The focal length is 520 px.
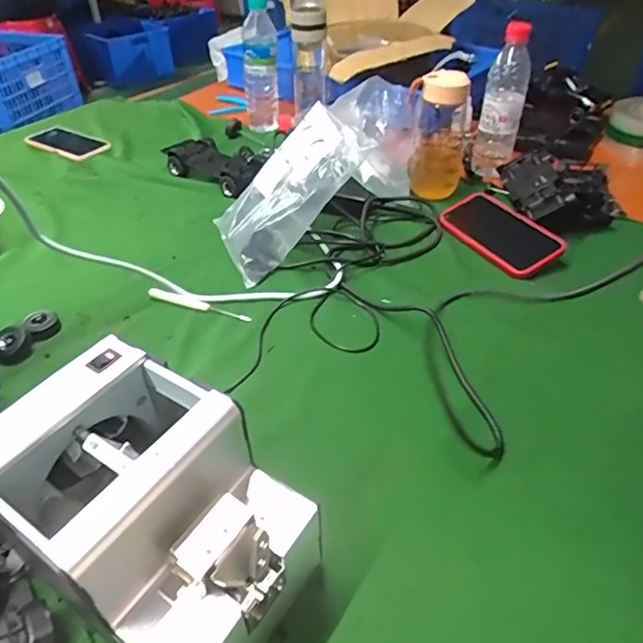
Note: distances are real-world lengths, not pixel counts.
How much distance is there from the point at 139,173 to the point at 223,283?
1.158 ft

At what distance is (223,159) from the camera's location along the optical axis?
88.1 centimetres

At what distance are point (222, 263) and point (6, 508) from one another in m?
0.457

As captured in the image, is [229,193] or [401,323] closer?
[401,323]

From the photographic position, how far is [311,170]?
2.033 ft

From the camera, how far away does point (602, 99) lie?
1038 millimetres

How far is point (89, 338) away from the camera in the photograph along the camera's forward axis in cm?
58.0

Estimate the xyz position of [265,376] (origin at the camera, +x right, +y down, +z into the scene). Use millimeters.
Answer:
(-60, 59, 547)

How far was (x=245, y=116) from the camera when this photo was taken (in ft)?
3.386

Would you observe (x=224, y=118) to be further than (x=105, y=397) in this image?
Yes

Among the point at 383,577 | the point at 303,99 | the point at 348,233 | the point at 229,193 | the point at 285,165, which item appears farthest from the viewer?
the point at 303,99

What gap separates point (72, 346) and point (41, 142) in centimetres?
61.8

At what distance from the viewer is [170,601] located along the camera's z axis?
0.290 meters

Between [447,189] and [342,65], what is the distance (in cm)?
36.6

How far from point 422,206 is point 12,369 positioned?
576 mm

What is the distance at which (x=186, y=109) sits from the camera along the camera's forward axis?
1082 millimetres

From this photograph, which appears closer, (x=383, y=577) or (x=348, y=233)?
(x=383, y=577)

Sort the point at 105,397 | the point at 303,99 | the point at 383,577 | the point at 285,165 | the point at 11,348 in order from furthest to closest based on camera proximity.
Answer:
the point at 303,99, the point at 285,165, the point at 11,348, the point at 383,577, the point at 105,397

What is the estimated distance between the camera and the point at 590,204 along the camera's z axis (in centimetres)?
72.0

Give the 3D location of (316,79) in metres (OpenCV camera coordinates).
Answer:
(-0.010, -0.475, 1.014)

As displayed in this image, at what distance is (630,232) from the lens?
74.6cm

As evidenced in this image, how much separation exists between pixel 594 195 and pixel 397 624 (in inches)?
24.38

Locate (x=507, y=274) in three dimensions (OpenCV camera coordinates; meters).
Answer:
(0.229, -0.058, 0.641)
